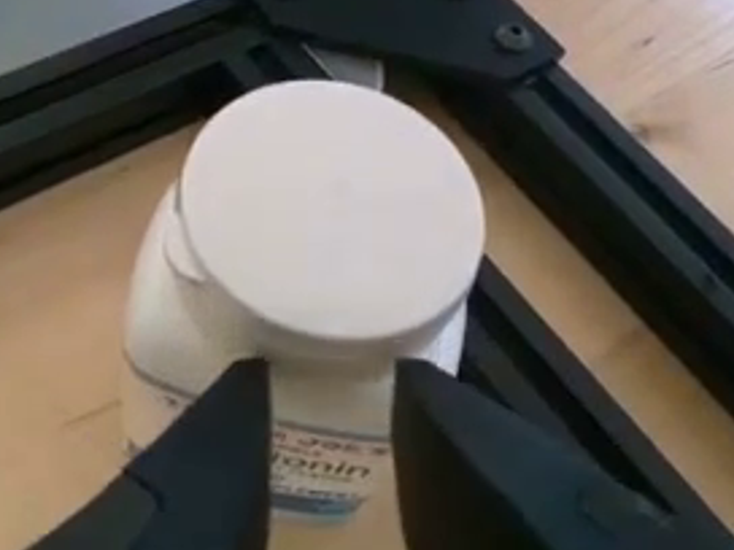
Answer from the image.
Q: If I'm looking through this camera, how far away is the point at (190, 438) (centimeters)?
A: 7.7
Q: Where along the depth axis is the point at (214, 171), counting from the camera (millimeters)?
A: 106
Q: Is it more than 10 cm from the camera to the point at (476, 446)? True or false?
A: False
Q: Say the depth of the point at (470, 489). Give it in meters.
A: 0.082
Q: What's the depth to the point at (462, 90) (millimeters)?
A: 224
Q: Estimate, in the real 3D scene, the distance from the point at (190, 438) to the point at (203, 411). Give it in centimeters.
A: 0.7
